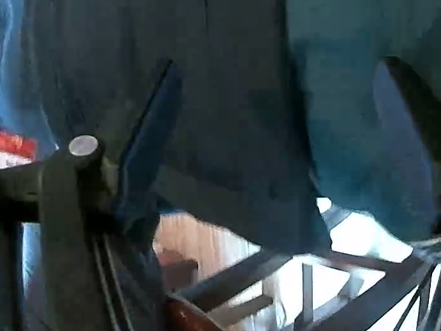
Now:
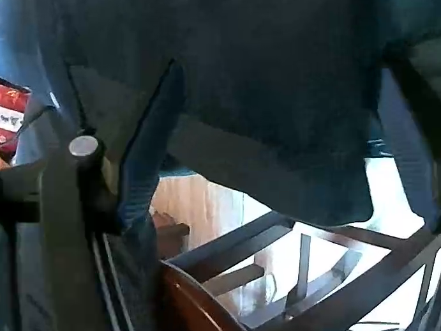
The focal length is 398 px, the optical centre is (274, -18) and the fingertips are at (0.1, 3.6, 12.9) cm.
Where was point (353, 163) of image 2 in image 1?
[307, 202]
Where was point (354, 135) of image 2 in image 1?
[304, 180]
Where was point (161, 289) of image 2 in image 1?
[168, 317]
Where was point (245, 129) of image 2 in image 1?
[216, 179]
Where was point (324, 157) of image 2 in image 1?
[283, 197]
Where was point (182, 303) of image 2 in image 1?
[188, 330]
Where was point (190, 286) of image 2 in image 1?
[195, 315]
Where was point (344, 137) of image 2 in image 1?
[296, 182]
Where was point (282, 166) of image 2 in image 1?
[252, 206]
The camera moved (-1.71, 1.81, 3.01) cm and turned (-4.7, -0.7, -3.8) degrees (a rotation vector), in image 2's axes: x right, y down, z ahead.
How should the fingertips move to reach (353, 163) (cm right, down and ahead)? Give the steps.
Same point in image 1: (307, 202)
Lens distortion: noticeable, but triangulation still works here
With the camera's turn undone = (307, 202) rotated by (4.7, 0.7, 3.8) degrees = (297, 163)
Disparity in x = 297 - 353 = -56 px
Pixels from centre = 297 - 274 = 23 px
Depth = (focal length * move right - pixels from centre * move ahead) / disparity = (398 * (-1.71) - 23 * 3.01) / (-56) = (-680.58 - 69.23) / (-56) = -749.81 / (-56) = 13.4 cm
Right of the camera: about 2.9 cm
Down from the camera: about 6.7 cm
Offset = (right, down, depth) - fingertips = (2.9, 6.7, 13.4) - (0.1, 3.6, 12.9) = (2.8, 3.1, 0.5) cm
If I closed now, would that point be between the fingertips? no
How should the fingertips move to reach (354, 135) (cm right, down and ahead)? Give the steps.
Same point in image 1: (304, 180)
Lens distortion: noticeable, but triangulation still works here
With the camera's turn undone = (304, 180) rotated by (4.7, 0.7, 3.8) degrees = (296, 143)
Disparity in x = 296 - 354 = -58 px
Pixels from centre = 296 - 274 = 22 px
Depth = (focal length * move right - pixels from centre * move ahead) / disparity = (398 * (-1.71) - 22 * 3.01) / (-58) = (-680.58 - 66.22) / (-58) = -746.8 / (-58) = 12.9 cm
Right of the camera: about 2.8 cm
Down from the camera: about 5.3 cm
Offset = (right, down, depth) - fingertips = (2.8, 5.3, 12.9) - (0.1, 3.6, 12.9) = (2.7, 1.7, 0.0) cm
If I closed now, would that point be between the fingertips? maybe
